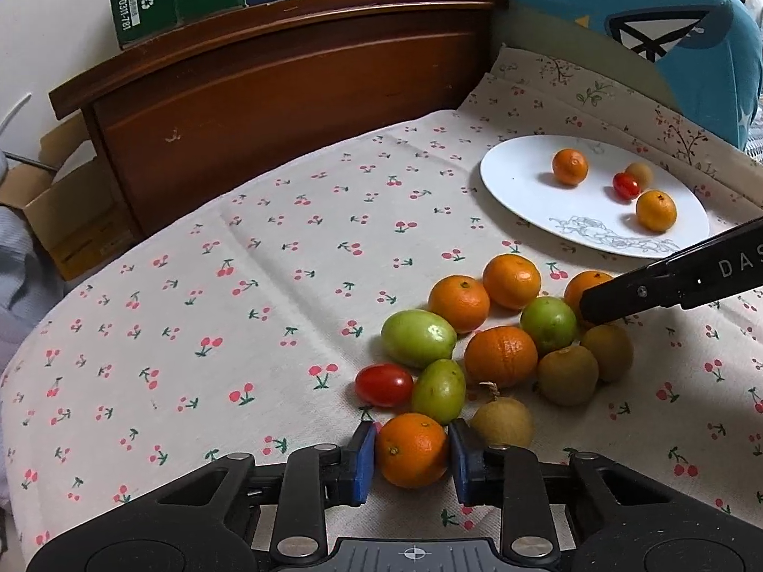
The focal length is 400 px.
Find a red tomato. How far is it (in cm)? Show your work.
Location: (383, 385)
Endpoints: (354, 385), (413, 385)
Apparent size = 413 - 354 = 59 px
Physical size ≈ 2.6 cm
Depth = focal length · physical size / apparent size = 400 · 2.6 / 59 = 17.6 cm
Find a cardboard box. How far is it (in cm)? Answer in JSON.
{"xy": [89, 230], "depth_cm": 36.4}
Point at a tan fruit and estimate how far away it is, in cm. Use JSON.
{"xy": [609, 344], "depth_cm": 17.3}
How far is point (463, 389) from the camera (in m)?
0.169
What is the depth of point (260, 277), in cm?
24.1
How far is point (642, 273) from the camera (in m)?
0.151
